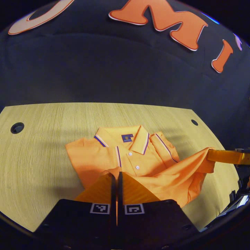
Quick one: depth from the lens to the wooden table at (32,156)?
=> ~8.2 inches
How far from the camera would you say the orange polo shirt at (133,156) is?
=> ~11.6 inches
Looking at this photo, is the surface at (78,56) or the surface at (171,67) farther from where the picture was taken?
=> the surface at (171,67)
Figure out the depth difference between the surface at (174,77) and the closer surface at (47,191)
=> ~10.7 inches
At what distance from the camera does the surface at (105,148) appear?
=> ~11.4 inches
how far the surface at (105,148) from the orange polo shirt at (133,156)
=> ~3.2 inches
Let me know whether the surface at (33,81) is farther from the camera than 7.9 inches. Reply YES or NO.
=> YES
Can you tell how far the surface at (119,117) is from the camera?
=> ~16.5 inches
